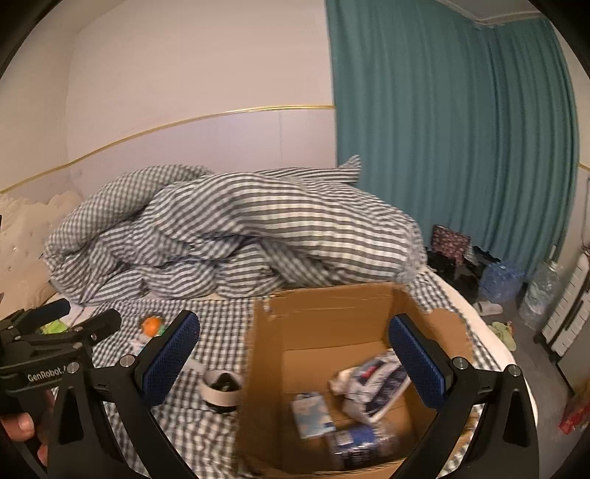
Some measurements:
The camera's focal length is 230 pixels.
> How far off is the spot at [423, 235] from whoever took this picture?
Maybe 1772 millimetres.
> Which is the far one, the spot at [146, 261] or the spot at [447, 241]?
The spot at [447, 241] lies farther out.
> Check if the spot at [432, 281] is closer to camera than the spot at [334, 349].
no
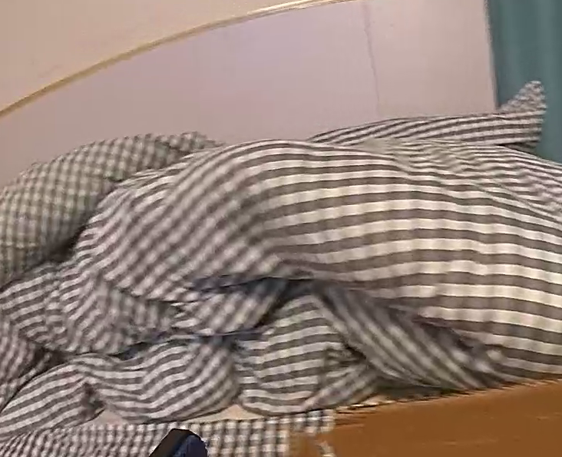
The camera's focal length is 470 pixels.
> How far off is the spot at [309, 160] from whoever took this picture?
Maybe 440 millimetres.
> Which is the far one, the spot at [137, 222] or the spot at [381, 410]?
The spot at [137, 222] lies farther out.
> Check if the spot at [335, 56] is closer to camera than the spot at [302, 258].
no
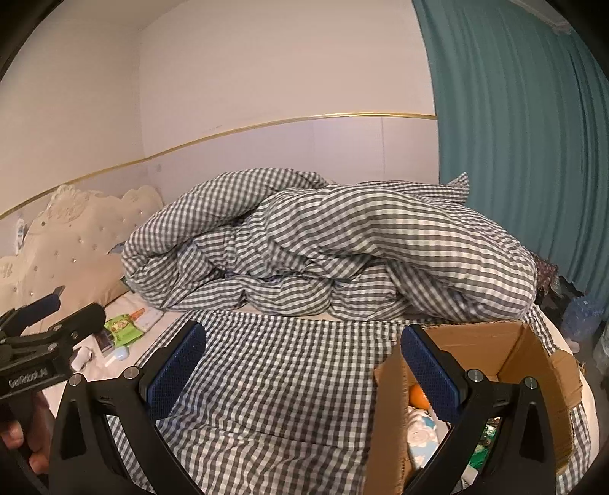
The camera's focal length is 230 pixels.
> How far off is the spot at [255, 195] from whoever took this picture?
Maybe 634 millimetres.
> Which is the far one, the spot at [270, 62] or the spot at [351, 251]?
The spot at [270, 62] lies farther out.
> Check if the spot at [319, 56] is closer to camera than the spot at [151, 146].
yes
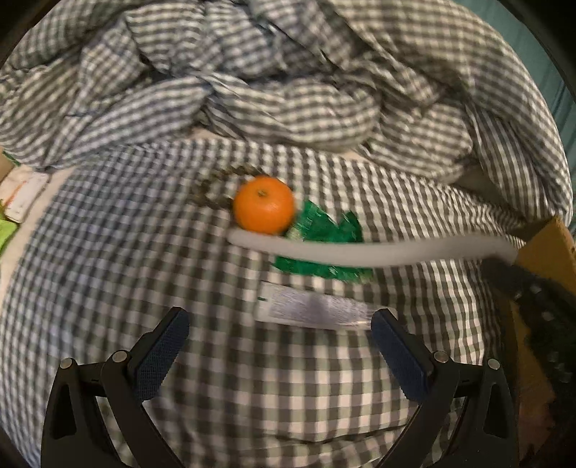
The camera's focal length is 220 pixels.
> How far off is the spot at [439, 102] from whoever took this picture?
Maybe 224 millimetres.
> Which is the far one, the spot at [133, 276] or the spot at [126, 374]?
The spot at [133, 276] lies farther out.
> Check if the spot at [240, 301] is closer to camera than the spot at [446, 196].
yes
